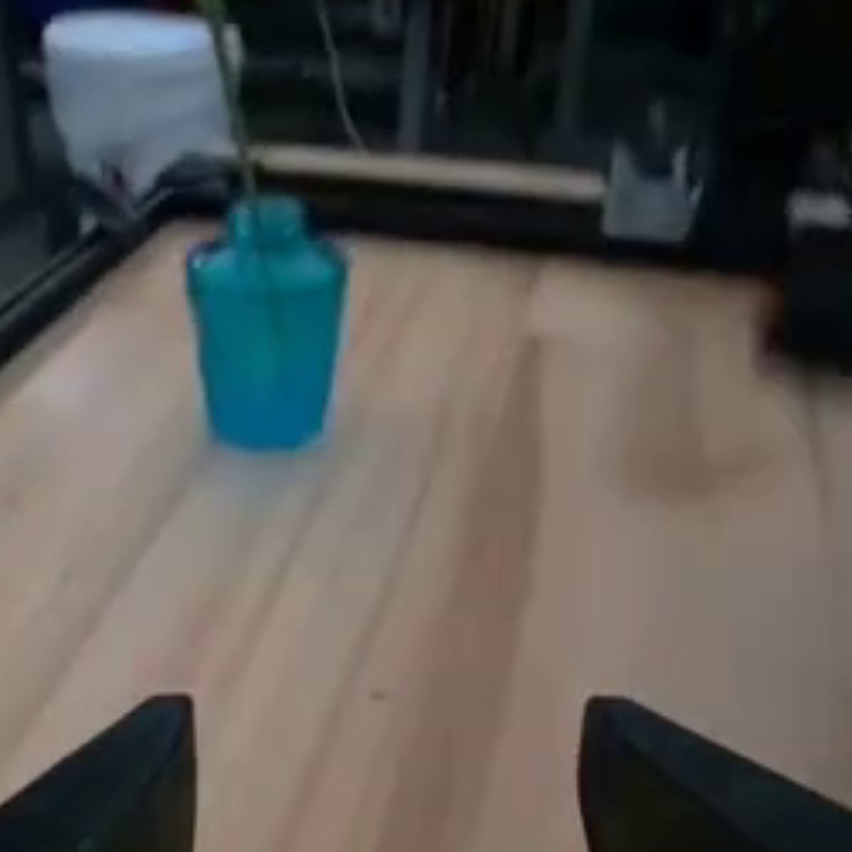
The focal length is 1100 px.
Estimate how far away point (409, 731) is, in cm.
34.6
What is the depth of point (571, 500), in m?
0.456
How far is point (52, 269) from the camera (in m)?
0.614
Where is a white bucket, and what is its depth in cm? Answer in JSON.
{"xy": [134, 79], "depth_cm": 230.5}
